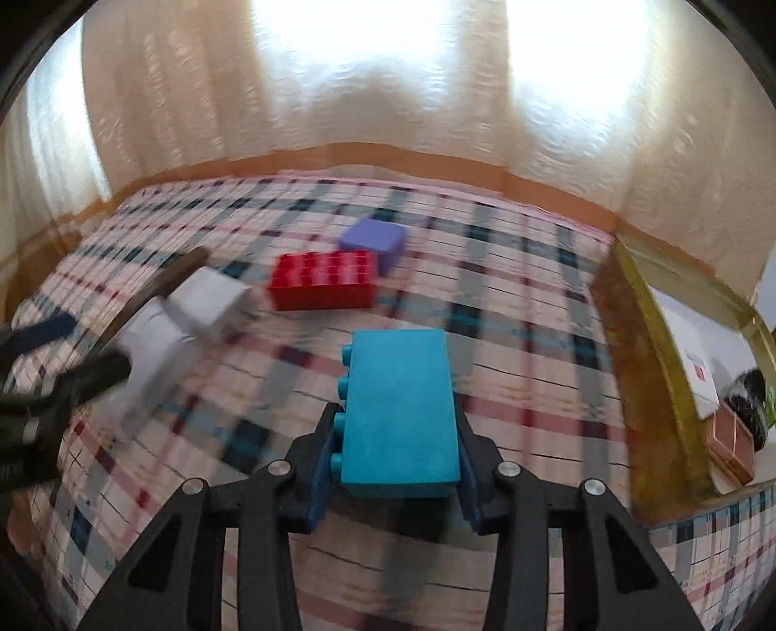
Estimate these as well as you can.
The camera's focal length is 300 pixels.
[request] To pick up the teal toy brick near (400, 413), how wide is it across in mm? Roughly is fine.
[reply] 41mm
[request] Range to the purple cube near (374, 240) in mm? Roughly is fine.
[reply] 189mm
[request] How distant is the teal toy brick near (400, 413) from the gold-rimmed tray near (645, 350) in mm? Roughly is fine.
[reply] 136mm
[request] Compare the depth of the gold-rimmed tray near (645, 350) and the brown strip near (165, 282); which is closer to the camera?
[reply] The gold-rimmed tray
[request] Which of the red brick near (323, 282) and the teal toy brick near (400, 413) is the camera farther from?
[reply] The red brick
